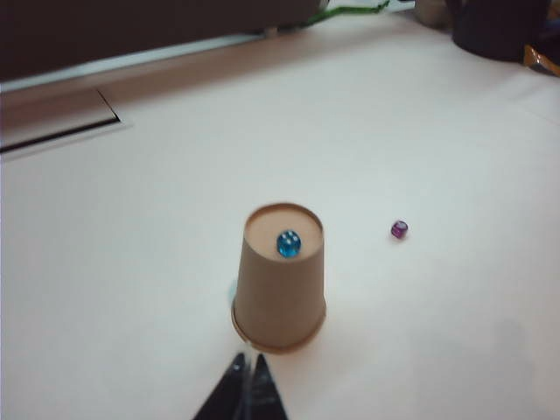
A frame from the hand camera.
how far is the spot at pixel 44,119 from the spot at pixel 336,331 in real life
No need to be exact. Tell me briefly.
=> It's about 0.43 m.
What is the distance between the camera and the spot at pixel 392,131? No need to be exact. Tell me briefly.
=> I'd estimate 0.52 m.
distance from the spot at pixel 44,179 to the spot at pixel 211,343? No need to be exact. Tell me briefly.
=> It's about 0.26 m.
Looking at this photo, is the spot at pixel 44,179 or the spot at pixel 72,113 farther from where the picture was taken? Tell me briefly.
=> The spot at pixel 72,113 is farther.
